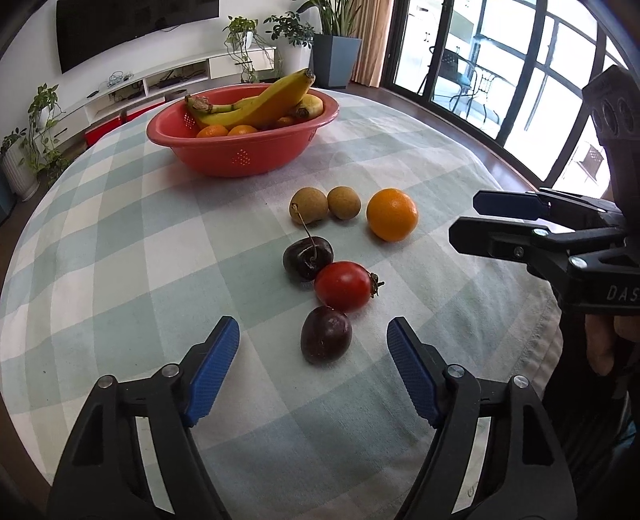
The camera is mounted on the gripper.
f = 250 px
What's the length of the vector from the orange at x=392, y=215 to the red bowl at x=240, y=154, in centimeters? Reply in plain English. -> The orange at x=392, y=215 and the red bowl at x=240, y=154 are 12 cm apart.
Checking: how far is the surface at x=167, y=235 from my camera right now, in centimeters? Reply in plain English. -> The surface at x=167, y=235 is at a depth of 17 cm.
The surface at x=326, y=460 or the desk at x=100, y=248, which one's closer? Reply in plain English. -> Between the desk at x=100, y=248 and the surface at x=326, y=460, the one that comes first in depth is the surface at x=326, y=460.
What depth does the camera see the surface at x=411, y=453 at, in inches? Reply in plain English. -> The distance from the camera to the surface at x=411, y=453 is 4 in.
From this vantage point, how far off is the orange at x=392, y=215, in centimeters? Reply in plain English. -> The orange at x=392, y=215 is at a depth of 16 cm.
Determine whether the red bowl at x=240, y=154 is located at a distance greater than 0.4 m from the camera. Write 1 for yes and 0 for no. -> 0
